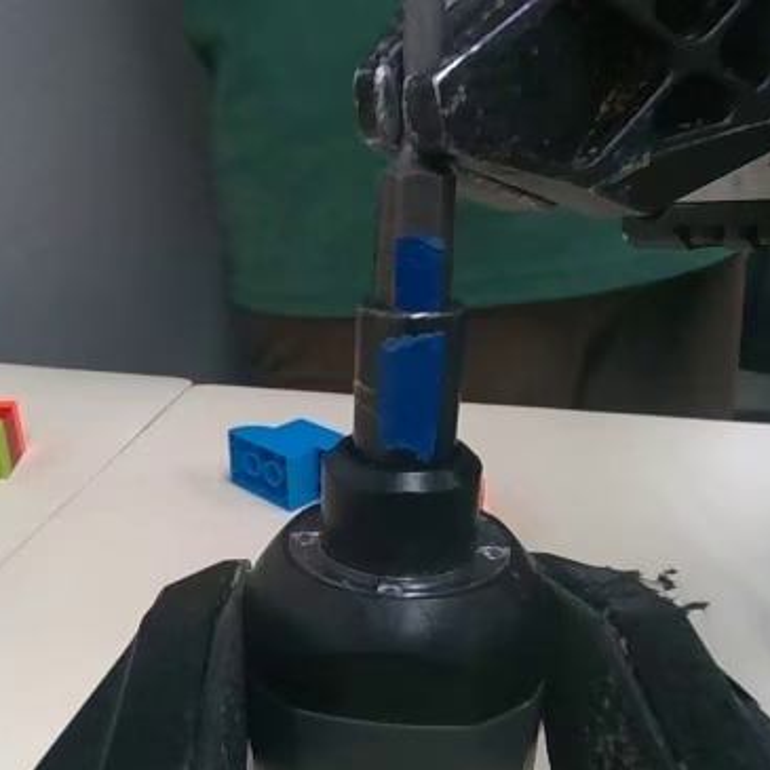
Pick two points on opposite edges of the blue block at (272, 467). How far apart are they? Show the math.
True size ~ 4.1 cm
Opposite edges: (261, 497), (289, 422)
Size in pixels = sqrt((289 - 261)**2 + (497 - 422)**2) = 80 px
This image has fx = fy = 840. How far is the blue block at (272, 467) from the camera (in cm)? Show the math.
Distance from the camera = focal length * true size / size in pixels = 840 * 4.1 / 80 = 43.0 cm
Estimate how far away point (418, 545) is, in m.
0.080
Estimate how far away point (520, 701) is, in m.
0.083
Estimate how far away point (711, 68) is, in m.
0.075
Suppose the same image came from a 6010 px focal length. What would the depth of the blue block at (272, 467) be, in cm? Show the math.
Distance from the camera = focal length * true size / size in pixels = 6010 * 4.1 / 80 = 308.0 cm
